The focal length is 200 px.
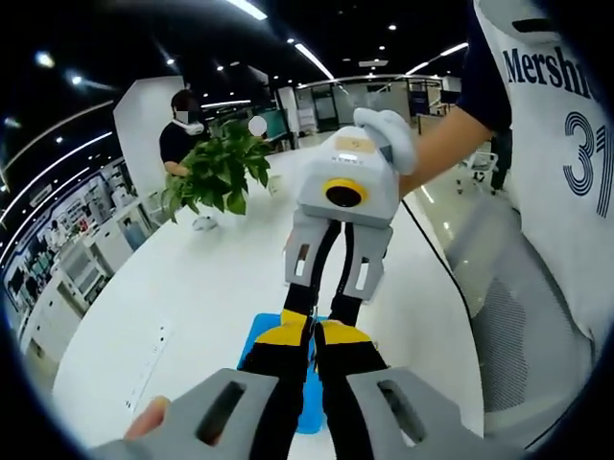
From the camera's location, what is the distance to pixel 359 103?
533.1 centimetres

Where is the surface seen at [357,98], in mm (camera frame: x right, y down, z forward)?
(1446, -4161, 5231)

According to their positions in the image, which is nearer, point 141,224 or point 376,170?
point 376,170

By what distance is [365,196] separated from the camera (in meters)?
0.12

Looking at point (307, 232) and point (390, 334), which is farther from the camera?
point (390, 334)

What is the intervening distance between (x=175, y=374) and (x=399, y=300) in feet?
1.45

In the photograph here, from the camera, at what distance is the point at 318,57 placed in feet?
12.25

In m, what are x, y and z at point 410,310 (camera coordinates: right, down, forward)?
(0.167, 0.135, 0.295)

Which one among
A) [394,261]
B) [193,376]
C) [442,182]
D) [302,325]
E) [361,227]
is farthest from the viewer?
[442,182]

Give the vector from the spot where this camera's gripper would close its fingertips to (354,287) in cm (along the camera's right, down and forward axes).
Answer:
(2.9, -1.6, 3.2)

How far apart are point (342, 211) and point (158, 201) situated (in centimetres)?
298.0

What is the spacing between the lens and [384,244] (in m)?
0.16

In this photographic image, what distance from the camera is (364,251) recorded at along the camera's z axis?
0.512 feet

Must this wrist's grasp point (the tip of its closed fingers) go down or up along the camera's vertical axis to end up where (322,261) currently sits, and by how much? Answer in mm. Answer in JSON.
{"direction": "up", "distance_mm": 33}

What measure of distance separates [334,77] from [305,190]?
22.364ft

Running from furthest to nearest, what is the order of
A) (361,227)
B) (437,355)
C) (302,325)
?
(437,355) > (361,227) > (302,325)

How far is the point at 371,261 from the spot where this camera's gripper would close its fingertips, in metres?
0.07

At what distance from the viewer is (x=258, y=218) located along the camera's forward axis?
691 mm

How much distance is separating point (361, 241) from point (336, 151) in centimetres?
7.6

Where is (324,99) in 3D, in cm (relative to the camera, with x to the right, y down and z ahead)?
(43.4, -419.6, 544.5)

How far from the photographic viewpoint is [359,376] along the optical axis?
0.178 ft

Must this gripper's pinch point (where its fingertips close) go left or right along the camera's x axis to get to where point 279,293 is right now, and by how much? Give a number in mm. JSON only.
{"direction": "left", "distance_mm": 67}

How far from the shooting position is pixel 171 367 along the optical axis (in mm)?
253

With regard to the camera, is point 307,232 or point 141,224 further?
point 141,224

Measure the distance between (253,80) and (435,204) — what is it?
7.179 ft

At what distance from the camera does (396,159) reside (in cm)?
12.3

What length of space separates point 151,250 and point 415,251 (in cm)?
96.8
